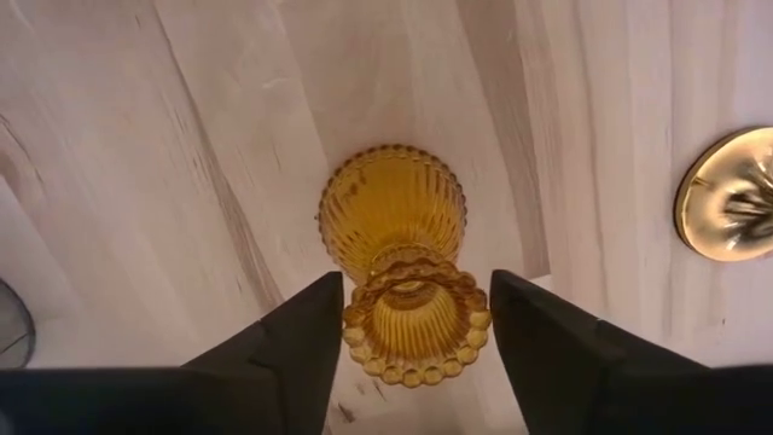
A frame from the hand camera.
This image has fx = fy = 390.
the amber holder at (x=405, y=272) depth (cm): 9.8
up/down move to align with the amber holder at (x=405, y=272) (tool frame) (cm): up 0.9
